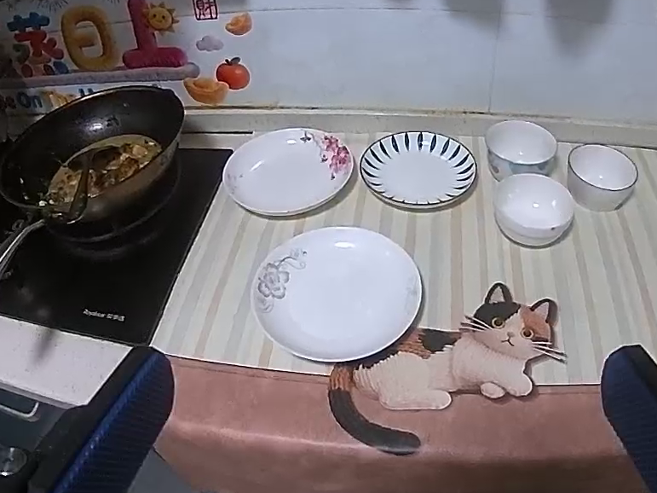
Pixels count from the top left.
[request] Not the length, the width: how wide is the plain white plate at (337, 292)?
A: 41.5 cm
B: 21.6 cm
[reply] B
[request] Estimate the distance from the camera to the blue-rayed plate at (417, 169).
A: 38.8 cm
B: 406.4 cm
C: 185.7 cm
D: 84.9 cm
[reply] D
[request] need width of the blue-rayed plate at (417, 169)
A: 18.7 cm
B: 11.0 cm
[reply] A
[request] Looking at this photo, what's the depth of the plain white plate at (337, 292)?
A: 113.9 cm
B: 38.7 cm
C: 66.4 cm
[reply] C
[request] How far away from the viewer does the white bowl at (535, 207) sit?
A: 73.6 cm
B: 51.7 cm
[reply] A
